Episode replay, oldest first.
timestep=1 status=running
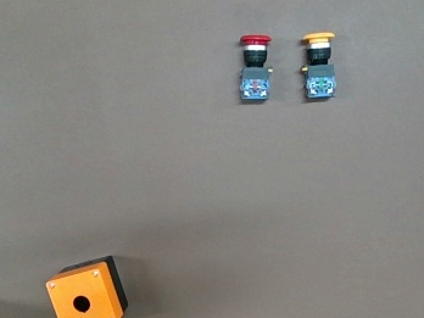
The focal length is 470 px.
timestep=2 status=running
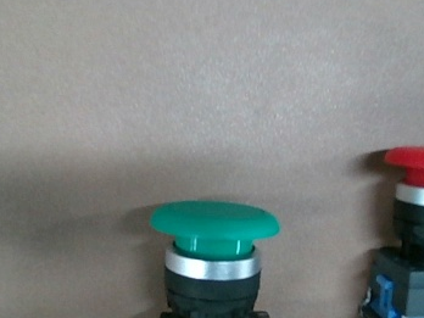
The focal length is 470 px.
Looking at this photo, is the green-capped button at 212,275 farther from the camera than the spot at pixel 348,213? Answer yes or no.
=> No
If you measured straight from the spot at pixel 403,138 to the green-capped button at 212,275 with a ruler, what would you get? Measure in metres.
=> ~0.088 m
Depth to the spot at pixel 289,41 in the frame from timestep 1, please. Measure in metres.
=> ~0.606 m
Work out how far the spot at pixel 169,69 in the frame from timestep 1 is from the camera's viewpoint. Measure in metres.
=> ~0.619 m
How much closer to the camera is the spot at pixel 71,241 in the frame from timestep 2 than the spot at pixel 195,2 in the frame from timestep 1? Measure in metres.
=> 0.453 m
